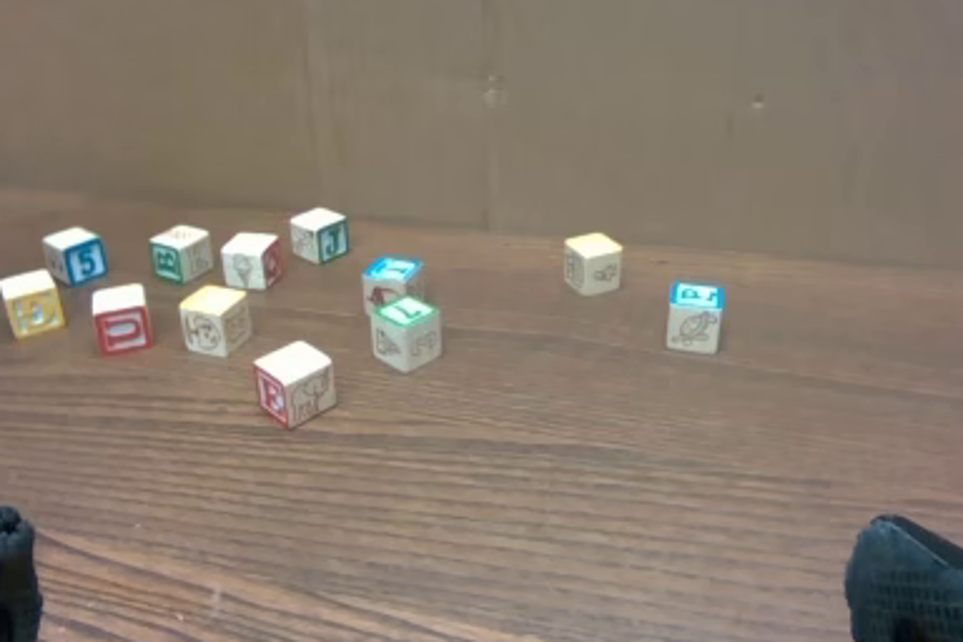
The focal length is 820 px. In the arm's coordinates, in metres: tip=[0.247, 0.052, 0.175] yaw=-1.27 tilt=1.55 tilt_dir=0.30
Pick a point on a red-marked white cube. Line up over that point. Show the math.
Red-marked white cube: at (121, 312)
Where the gripper would land: below the image
Offset right in the image ≈ -0.206 m
Offset up in the image ≈ 0.351 m
Image right, in the arm's axes = (cos(yaw), sin(yaw)) = (cos(-1.27), sin(-1.27)) = (0.296, -0.955)
Image up, in the arm's axes = (-sin(yaw), cos(yaw)) = (0.955, 0.296)
Move = offset right * image right + offset up * image up = -0.206 * (0.296, -0.955) + 0.351 * (0.955, 0.296) = (0.274, 0.301) m
New position = tip + move = (0.247, 0.052) + (0.274, 0.301) = (0.521, 0.353) m
Length of the move = sqrt(0.274^2 + 0.301^2) = 0.407 m
Lined up before the move (within 0.02 m)? 0.407 >= 0.02, so no
